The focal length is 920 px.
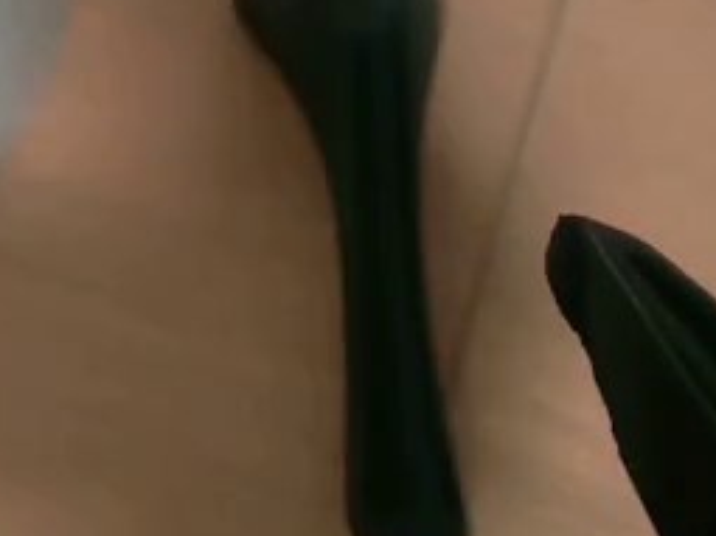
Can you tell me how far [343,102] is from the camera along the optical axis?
9.04 inches

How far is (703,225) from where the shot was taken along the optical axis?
10.02 inches

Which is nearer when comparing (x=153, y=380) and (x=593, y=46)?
(x=153, y=380)

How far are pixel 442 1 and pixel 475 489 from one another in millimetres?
136

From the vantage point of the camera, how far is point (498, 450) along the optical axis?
0.216 metres

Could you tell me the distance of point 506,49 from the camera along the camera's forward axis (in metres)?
0.265

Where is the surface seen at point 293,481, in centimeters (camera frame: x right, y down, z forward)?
(-1.5, 4.7, 20.2)

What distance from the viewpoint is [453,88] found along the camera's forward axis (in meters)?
0.256

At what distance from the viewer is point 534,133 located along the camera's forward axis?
25.5 centimetres

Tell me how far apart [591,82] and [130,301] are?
0.140 meters

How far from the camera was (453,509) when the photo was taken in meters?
0.205

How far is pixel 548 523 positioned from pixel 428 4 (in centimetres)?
13.4

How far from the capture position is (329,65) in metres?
0.232

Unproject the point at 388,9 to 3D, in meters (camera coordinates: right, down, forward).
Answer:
(0.007, -0.065, 0.237)

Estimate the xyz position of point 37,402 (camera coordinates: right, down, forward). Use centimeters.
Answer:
(-7.1, 3.0, 19.4)

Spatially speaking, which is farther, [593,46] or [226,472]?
[593,46]

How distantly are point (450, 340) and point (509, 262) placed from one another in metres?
0.027

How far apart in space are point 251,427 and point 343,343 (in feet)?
0.099

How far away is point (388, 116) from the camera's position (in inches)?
9.04
